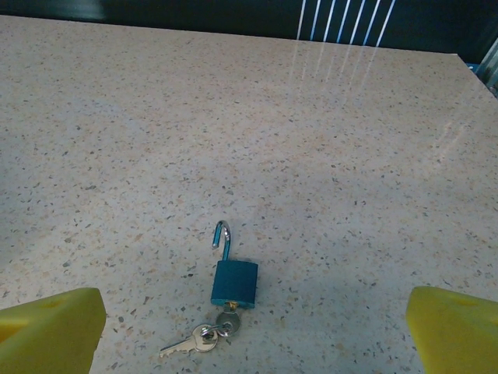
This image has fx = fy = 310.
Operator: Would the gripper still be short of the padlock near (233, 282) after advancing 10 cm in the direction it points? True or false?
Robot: False
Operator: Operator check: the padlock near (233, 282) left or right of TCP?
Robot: Pretty sure it's left.
